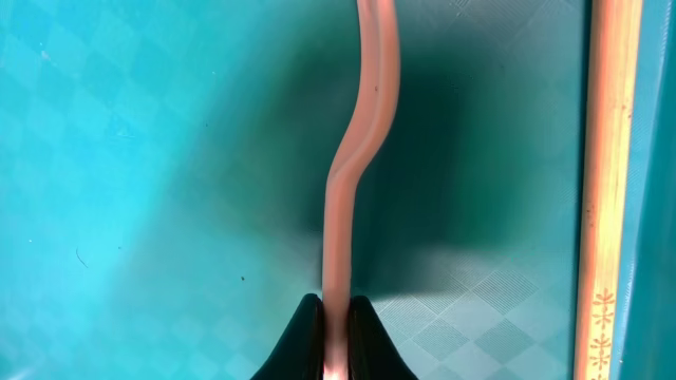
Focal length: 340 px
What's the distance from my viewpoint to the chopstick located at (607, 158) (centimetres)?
Its depth is about 7.5 centimetres.
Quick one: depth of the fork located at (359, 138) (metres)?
Roughly 0.087 metres.
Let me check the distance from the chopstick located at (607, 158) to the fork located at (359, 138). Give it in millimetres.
roughly 56 millimetres
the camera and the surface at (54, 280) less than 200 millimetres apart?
yep
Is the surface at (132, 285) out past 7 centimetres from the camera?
yep
